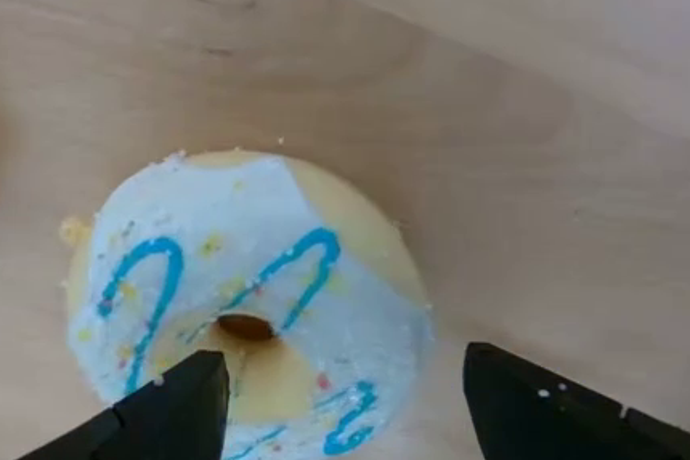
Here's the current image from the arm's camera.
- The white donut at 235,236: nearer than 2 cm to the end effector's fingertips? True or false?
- false
